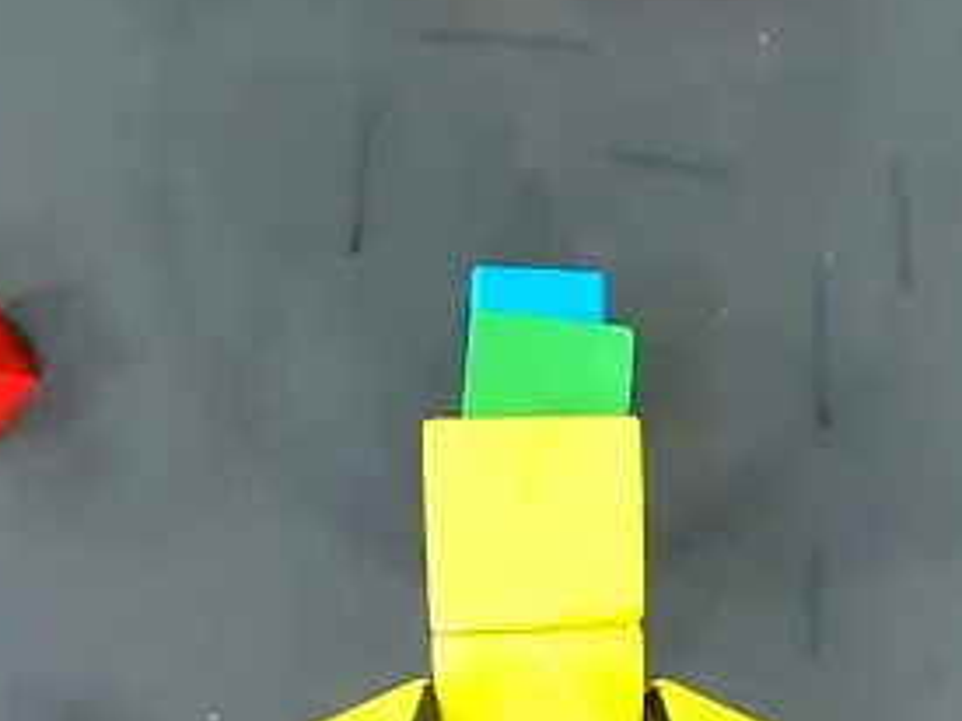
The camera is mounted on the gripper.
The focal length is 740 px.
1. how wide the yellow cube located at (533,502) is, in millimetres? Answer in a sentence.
The span of the yellow cube located at (533,502) from edge to edge is 29 millimetres.
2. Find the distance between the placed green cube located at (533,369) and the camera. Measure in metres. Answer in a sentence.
In this image, the depth of the placed green cube located at (533,369) is roughly 0.133 metres.
